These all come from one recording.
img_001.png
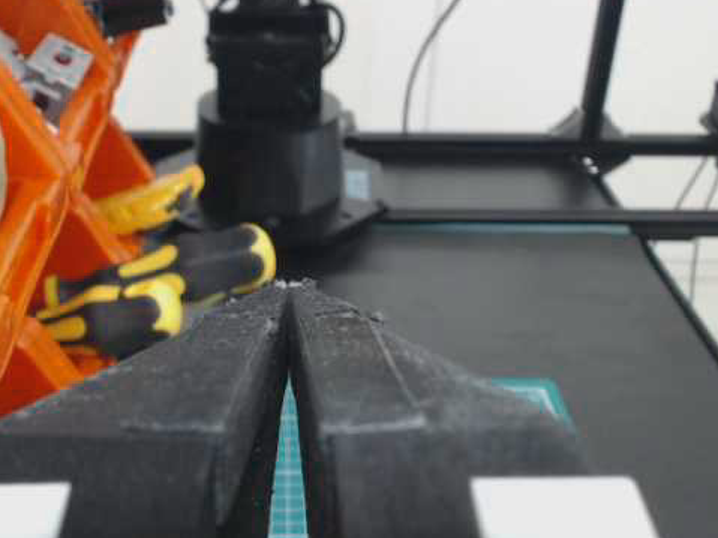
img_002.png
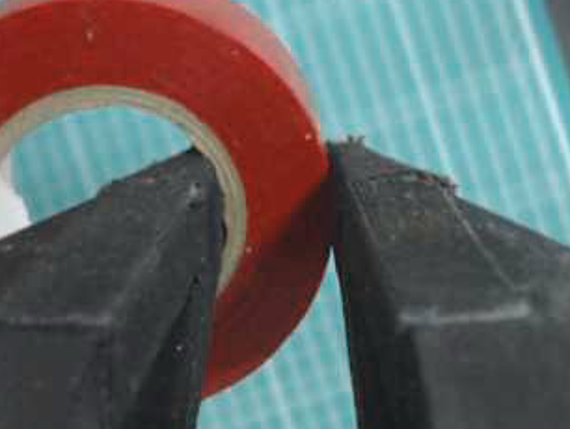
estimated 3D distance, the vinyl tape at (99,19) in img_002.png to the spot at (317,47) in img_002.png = 37 centimeters
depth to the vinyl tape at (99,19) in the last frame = 14 centimeters
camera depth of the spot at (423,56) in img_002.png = 50 centimeters
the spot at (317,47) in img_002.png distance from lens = 50 centimeters
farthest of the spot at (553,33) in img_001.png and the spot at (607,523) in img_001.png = The spot at (553,33) in img_001.png
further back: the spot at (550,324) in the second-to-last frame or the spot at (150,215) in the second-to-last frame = The spot at (550,324) in the second-to-last frame
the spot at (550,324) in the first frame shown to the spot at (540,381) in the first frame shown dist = 59 centimeters
